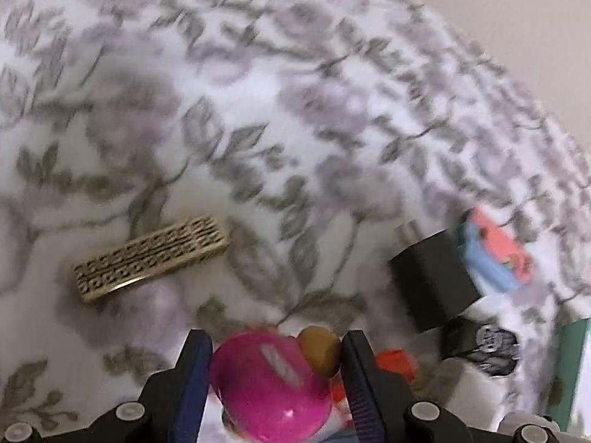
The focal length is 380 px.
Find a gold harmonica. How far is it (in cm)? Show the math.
Pixel: (190, 241)
Opposite edges: (143, 236), (158, 276)
Span in pixels = √((158 − 143)² + (276 − 236)²) = 43 px
Physical span ≈ 2.2 cm
Distance = focal length × physical span / span in pixels = 380 × 2.2 / 43 = 19.4 cm
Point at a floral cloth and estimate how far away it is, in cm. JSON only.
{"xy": [111, 63], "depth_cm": 23.4}
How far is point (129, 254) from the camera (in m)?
0.180
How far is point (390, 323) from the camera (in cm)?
22.1
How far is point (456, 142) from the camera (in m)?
0.296
